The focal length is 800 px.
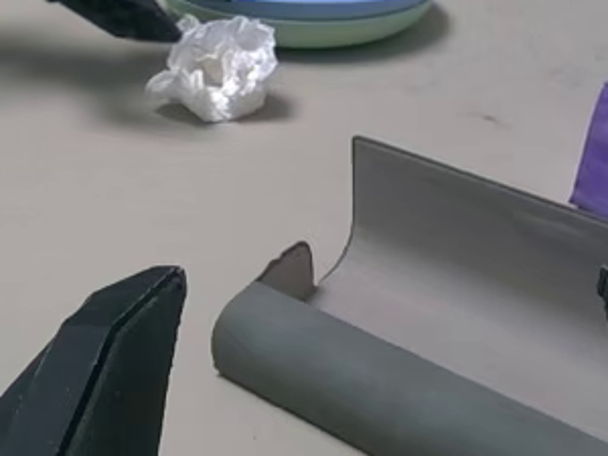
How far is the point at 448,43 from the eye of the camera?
518mm

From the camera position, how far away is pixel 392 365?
227 millimetres

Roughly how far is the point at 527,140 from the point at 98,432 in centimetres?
35.3

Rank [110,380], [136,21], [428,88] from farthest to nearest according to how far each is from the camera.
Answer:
[428,88], [136,21], [110,380]

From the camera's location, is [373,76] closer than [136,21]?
No

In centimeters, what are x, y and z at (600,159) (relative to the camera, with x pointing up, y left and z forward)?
(2.8, -12.2, 32.8)

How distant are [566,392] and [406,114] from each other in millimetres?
205

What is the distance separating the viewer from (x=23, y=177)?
1.143 ft

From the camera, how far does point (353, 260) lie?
1.005ft

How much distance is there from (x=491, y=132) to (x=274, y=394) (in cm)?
22.3

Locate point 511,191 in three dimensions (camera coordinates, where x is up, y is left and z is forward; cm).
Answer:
(1.2, -6.8, 26.1)

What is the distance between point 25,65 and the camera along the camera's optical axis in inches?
17.61

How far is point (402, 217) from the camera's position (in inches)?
11.53

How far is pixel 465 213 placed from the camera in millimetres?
275

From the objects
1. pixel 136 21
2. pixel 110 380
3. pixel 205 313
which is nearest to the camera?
pixel 110 380

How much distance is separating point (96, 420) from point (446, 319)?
21.1 cm

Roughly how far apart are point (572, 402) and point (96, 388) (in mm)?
199

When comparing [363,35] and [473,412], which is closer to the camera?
[473,412]

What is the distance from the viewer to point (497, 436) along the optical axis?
209mm

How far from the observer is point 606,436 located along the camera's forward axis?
0.794 ft

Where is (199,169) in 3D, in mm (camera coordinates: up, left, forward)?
(27, 47, 365)

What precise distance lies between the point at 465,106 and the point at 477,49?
0.295ft

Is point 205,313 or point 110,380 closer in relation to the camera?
point 110,380
